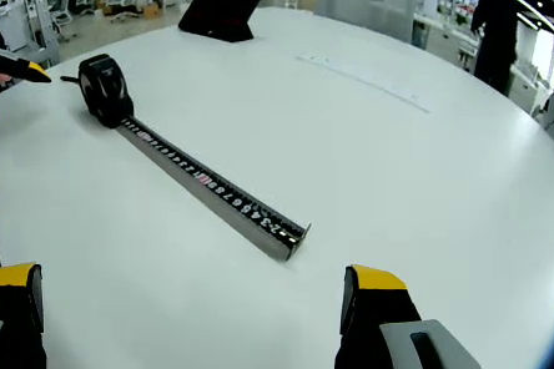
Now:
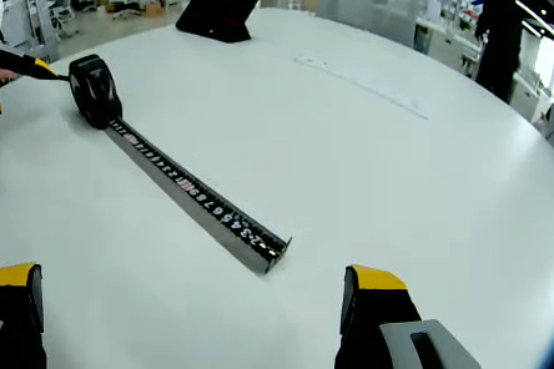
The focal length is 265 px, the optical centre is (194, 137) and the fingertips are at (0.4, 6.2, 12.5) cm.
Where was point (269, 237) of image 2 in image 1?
[288, 225]
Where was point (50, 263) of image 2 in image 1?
[52, 264]
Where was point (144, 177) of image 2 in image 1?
[159, 173]
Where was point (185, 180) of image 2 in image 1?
[202, 174]
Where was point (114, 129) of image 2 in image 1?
[126, 127]
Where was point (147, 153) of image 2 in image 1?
[163, 150]
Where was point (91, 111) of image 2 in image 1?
[103, 110]
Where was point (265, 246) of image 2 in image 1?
[285, 234]
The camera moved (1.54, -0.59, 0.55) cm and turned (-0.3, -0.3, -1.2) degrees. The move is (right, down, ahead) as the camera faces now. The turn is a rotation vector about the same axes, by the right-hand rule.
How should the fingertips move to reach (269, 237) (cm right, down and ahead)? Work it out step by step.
Match in image 1: (288, 225)
Lens distortion: too large to triangulate
Depth ≈ 17.9 cm
Right of the camera ≈ 5.5 cm
Down from the camera ≈ 7.4 cm
Offset = (right, down, depth) − fingertips = (5.5, 7.4, 17.9) − (0.4, 6.2, 12.5) = (5.1, 1.2, 5.4) cm
Between the fingers? no
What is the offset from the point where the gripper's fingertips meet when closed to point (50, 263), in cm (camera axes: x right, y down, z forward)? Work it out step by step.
Match in image 1: (52, 264)
Lens distortion: too large to triangulate
Depth ≈ 17.4 cm
Right of the camera ≈ -11.7 cm
Down from the camera ≈ 10.3 cm
Offset = (right, down, depth) − fingertips = (-11.7, 10.3, 17.4) − (0.4, 6.2, 12.5) = (-12.1, 4.1, 4.9) cm
Between the fingers? no
